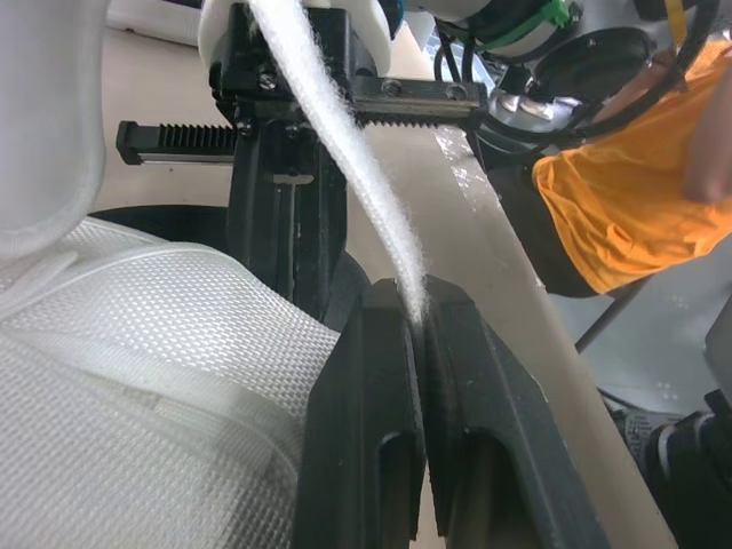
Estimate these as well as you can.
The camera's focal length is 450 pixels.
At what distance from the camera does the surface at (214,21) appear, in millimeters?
129 millimeters
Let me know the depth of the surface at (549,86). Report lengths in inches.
11 inches
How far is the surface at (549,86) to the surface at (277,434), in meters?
0.27 meters
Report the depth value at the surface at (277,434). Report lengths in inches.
3 inches
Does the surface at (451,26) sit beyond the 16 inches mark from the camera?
No
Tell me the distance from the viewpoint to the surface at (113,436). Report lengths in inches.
3 inches
